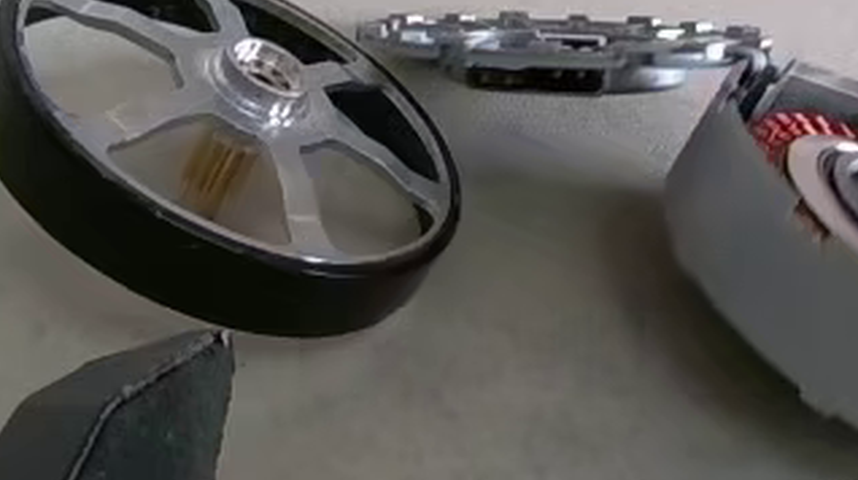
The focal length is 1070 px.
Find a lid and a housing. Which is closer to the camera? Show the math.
Lid: pixel (567, 52), depth ≈ 22.9 cm
Housing: pixel (794, 289), depth ≈ 18.4 cm
Comparison: 18.4 < 22.9
Closer: housing
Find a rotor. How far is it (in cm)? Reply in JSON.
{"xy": [217, 141], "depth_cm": 18.7}
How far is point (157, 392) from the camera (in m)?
0.082
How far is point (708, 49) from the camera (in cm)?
22.9
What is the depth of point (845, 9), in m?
0.353
